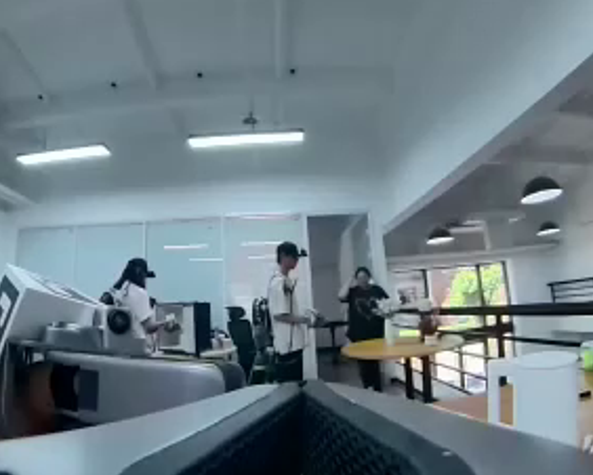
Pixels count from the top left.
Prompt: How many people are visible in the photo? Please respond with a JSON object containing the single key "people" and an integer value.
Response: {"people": 3}

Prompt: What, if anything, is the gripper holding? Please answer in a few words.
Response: Nothing visible

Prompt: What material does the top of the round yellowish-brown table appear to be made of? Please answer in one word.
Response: Wood

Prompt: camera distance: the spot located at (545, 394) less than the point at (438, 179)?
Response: yes

